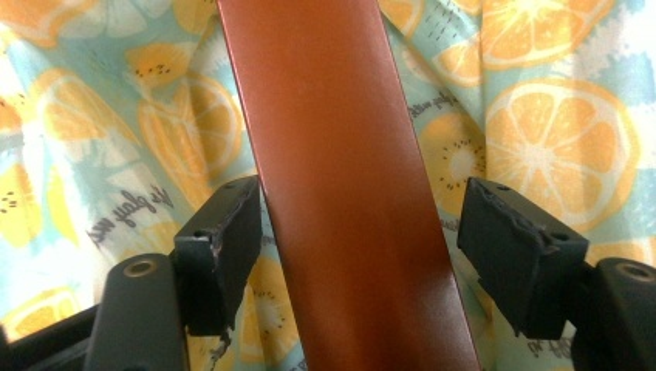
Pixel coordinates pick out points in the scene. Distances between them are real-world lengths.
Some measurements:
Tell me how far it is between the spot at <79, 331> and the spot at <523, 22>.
0.151 meters

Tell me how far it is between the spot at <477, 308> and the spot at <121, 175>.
0.153 meters

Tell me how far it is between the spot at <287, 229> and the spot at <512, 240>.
0.053 meters

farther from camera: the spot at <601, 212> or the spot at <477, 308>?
the spot at <477, 308>

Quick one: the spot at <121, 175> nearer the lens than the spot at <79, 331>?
no

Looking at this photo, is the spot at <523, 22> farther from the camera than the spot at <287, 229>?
yes

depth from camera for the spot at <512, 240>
0.073 meters

